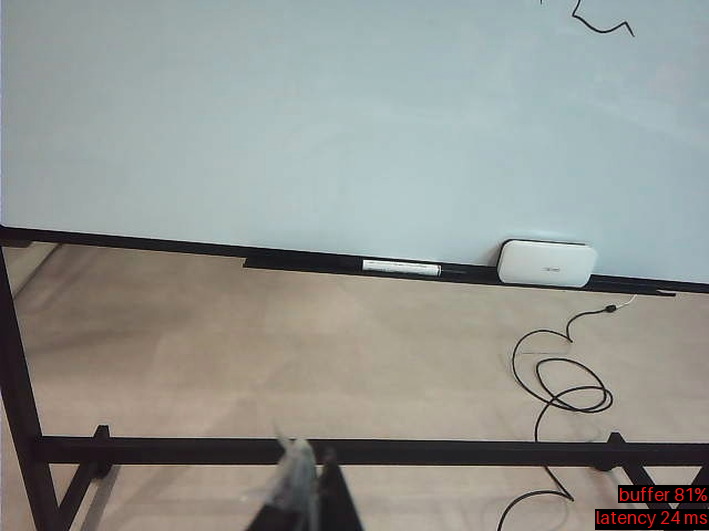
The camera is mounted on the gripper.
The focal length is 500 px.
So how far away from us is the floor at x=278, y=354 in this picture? 62.0in.
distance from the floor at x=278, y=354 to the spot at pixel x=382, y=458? 30.8in.
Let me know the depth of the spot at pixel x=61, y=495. 41.9in.
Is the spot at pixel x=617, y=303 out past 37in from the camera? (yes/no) Yes.
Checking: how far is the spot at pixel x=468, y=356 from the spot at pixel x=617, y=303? 34.0in.
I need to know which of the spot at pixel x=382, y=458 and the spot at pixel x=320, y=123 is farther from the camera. The spot at pixel x=382, y=458.
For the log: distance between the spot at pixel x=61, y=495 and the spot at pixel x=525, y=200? 43.3in.
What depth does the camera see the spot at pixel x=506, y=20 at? 22.0in.
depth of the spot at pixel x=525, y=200 26.1in.
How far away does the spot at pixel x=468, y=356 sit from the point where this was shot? 66.0in.
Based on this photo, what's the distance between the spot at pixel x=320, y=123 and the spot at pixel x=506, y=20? 9.3in.
